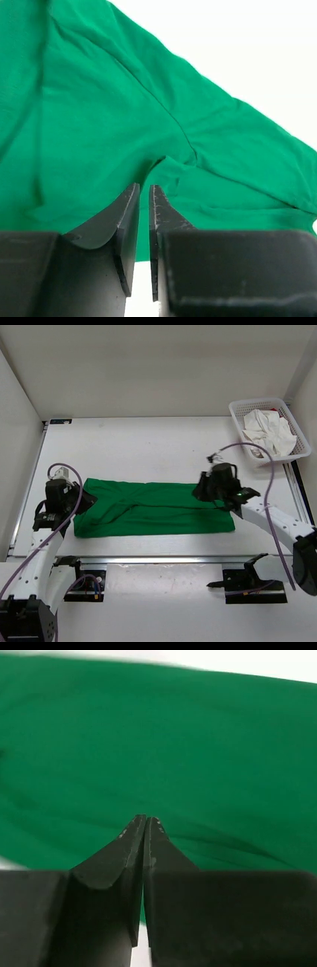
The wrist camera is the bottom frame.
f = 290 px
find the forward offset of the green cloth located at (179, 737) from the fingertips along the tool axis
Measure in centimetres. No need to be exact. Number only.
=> 10
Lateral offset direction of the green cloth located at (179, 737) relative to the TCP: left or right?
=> right
